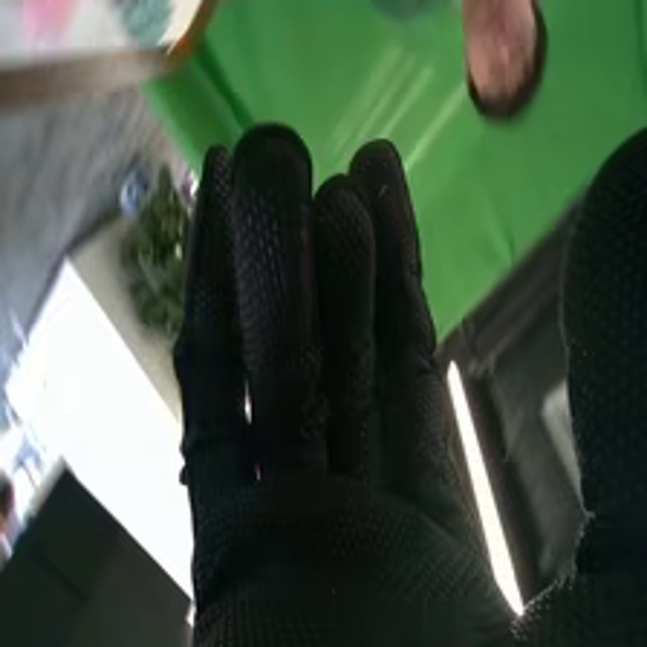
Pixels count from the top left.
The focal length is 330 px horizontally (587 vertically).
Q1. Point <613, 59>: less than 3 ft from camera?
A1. no

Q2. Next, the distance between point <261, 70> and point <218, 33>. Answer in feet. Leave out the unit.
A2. 0.6

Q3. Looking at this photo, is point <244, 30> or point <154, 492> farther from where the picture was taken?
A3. point <154, 492>

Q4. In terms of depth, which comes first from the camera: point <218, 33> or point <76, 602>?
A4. point <76, 602>

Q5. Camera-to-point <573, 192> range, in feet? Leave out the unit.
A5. 4.3

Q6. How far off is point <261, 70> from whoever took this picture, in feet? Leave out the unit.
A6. 4.3

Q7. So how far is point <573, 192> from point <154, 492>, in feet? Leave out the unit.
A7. 9.9

